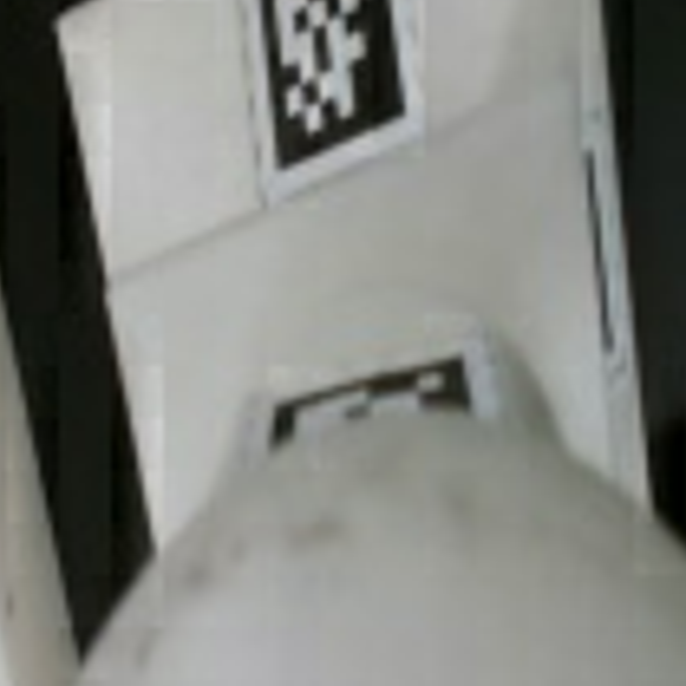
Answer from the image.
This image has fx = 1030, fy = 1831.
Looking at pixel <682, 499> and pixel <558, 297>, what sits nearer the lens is pixel <558, 297>.
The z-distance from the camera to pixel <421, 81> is 158 mm.
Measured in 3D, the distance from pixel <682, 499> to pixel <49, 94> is 122 mm.
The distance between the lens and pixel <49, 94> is 179 mm.
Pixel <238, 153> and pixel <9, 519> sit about 53 mm from each other.
